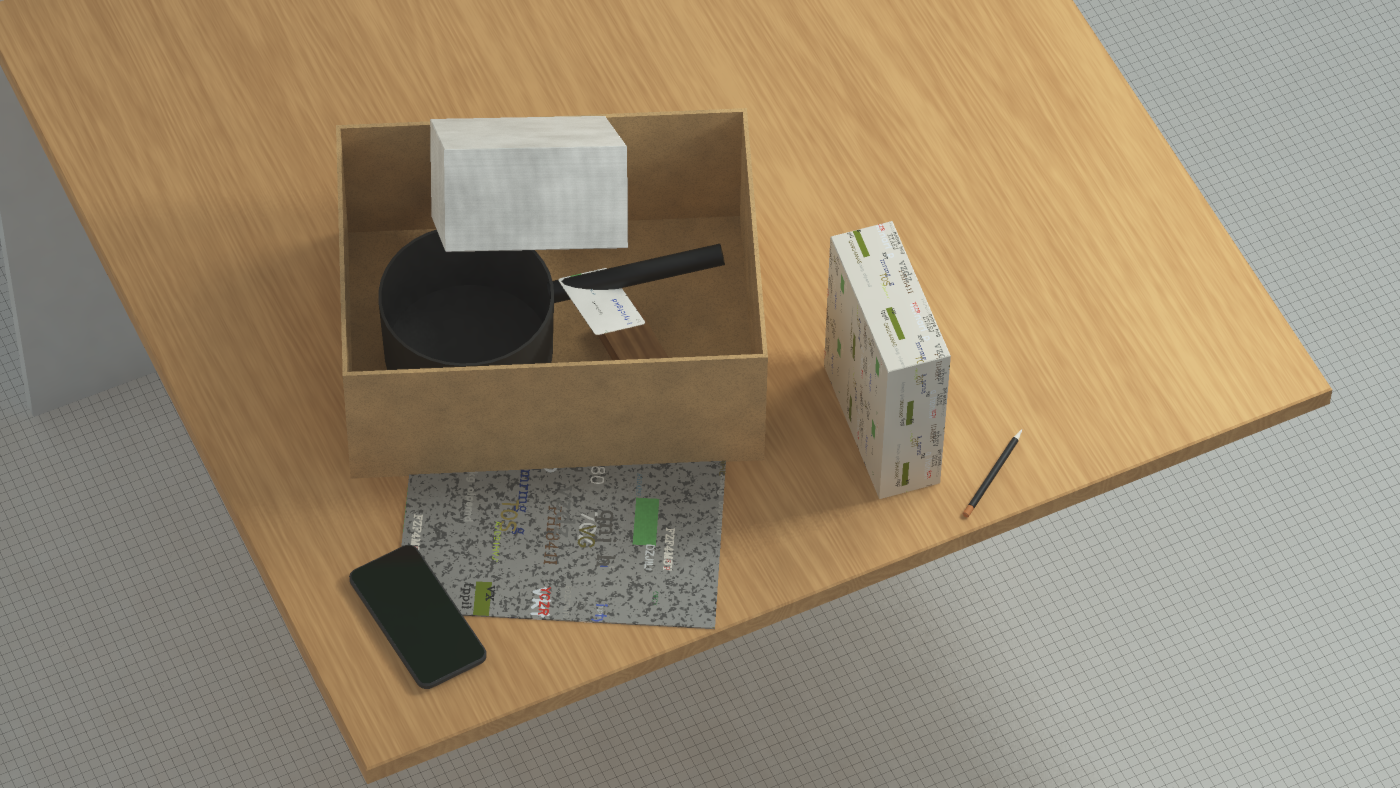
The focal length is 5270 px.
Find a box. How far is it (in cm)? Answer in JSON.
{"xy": [886, 359], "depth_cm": 491.3}
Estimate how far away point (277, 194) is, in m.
5.28
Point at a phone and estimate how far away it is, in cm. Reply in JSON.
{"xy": [417, 616], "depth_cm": 498.1}
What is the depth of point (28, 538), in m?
5.91
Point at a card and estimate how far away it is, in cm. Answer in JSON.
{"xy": [604, 308], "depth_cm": 508.0}
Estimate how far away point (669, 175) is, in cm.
521.0
